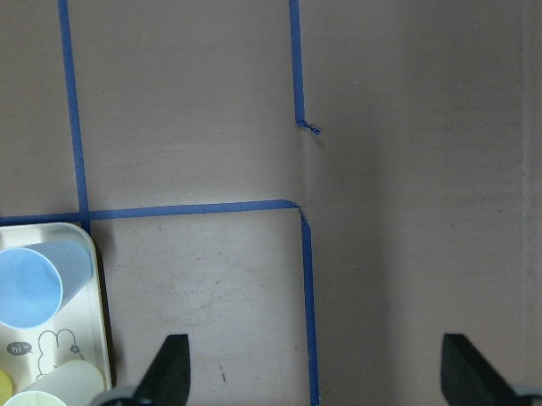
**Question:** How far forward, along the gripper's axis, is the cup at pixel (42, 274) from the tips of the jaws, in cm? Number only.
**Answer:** 27.9

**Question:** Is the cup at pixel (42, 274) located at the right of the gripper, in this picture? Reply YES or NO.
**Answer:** NO

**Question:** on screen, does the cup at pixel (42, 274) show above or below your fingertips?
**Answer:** above

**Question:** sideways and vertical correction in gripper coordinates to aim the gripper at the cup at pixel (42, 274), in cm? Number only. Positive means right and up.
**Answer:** (-28.0, -6.2)

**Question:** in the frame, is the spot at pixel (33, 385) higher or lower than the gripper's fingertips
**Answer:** lower

